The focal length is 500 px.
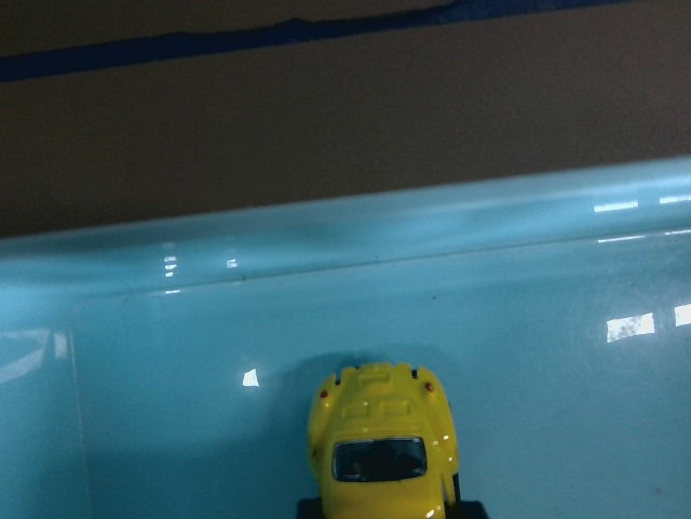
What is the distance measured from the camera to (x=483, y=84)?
0.617ft

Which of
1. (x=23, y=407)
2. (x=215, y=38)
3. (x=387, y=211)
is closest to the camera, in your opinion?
(x=387, y=211)

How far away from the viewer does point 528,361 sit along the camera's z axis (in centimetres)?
18.1

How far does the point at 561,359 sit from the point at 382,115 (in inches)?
4.39

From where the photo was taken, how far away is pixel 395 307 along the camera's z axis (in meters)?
0.183

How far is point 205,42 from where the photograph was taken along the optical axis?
0.628ft

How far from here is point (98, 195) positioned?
19.1 cm

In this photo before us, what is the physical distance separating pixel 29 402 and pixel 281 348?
88 mm

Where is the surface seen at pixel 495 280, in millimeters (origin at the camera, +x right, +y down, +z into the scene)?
(54, 8, 182)

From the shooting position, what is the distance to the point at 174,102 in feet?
0.627

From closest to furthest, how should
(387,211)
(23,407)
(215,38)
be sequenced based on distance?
1. (387,211)
2. (23,407)
3. (215,38)

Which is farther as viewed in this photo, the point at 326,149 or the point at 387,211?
the point at 326,149

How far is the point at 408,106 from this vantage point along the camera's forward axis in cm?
18.9

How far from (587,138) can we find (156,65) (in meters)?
0.166

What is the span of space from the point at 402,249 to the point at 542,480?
0.326 ft

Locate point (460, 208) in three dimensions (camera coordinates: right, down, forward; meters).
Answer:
(0.019, -0.008, 0.085)

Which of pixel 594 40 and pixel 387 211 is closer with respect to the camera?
pixel 387 211

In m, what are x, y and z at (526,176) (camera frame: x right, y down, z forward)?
(0.067, -0.030, 0.187)

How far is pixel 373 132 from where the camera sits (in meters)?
0.188

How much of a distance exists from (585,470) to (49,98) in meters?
0.244

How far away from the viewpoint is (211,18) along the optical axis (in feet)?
0.630

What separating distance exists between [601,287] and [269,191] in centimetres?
12.7
